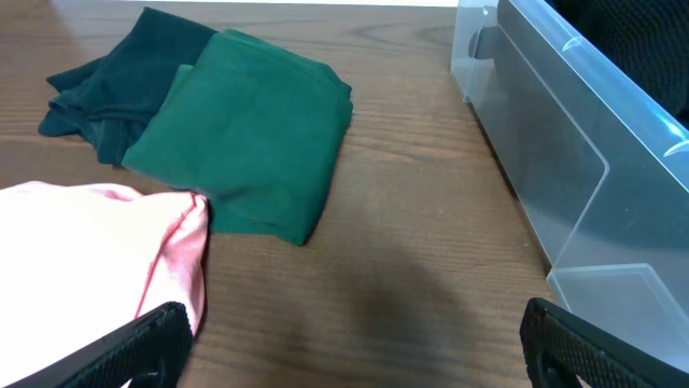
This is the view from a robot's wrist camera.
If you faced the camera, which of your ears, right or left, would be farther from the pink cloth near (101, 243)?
Left

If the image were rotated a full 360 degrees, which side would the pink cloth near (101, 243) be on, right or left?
Left

